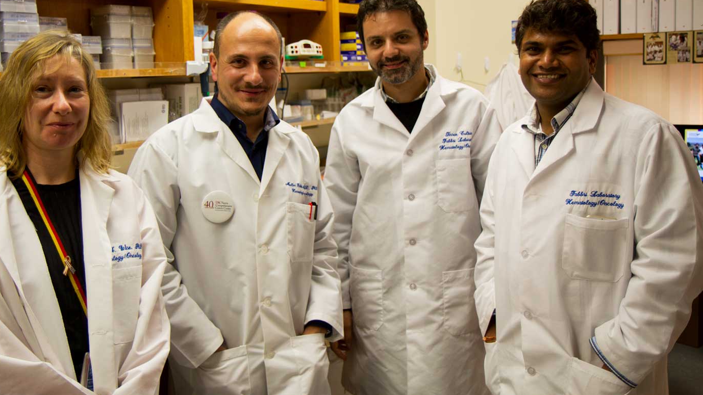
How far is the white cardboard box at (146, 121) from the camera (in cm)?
249.8
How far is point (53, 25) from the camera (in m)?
2.25
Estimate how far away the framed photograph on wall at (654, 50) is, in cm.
404.3
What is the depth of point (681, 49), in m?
3.95
